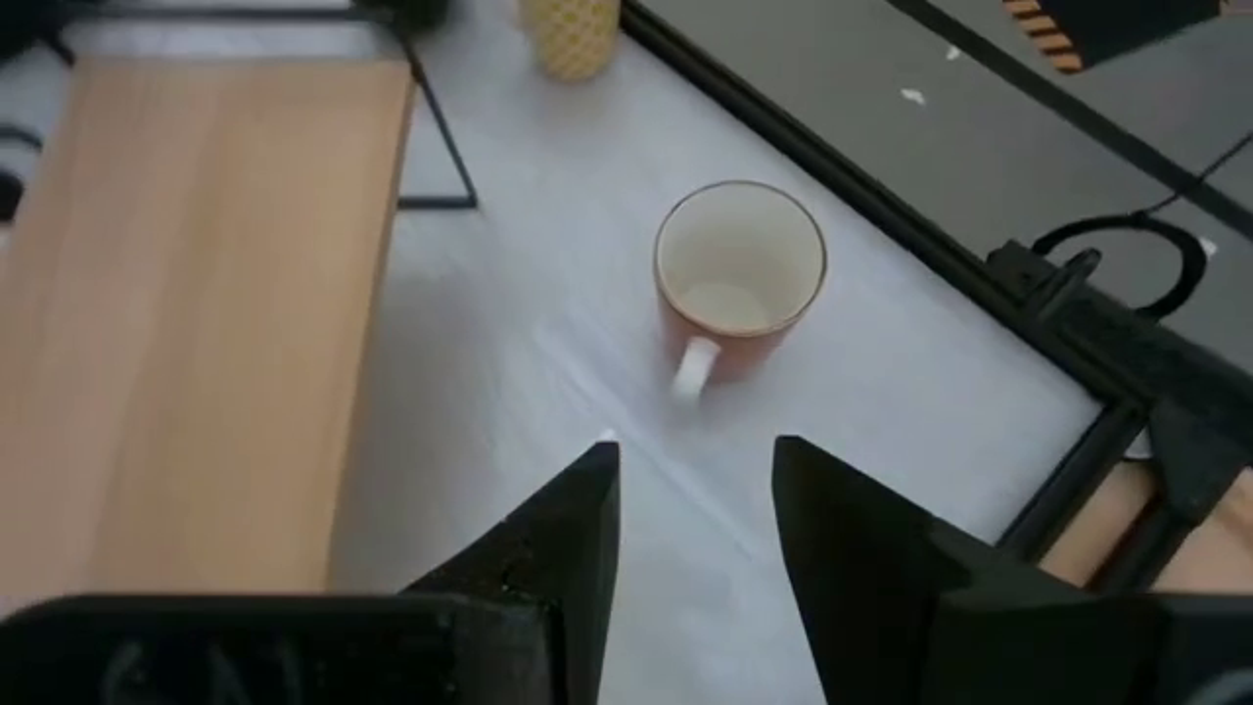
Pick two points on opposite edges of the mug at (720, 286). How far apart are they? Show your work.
Actual size ≈ 9.3 cm
Endpoints: (658, 298), (827, 268)
Apparent size = √((827 − 658)² + (298 − 268)²) = 172 px
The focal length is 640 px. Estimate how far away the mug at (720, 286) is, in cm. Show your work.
Distance = focal length × actual size ÷ apparent size = 640 × 9.3 ÷ 172 = 34.6 cm
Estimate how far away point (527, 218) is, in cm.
49.0
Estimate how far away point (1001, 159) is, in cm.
146.7
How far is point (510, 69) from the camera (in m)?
0.538
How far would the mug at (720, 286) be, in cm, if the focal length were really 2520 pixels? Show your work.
Distance = focal length × actual size ÷ apparent size = 2520 × 9.3 ÷ 172 = 136.3 cm
